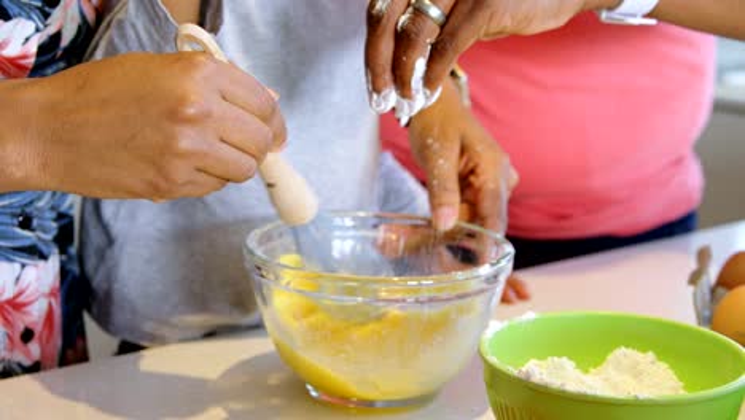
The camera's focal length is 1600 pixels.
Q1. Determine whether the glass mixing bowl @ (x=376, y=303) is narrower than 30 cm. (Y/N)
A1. Y

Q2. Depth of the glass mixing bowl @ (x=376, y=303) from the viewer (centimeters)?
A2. 108.8 cm

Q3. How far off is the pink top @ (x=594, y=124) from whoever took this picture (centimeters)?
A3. 163.9 cm

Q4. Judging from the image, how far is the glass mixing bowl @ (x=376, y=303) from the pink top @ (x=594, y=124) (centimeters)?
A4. 61.4 cm

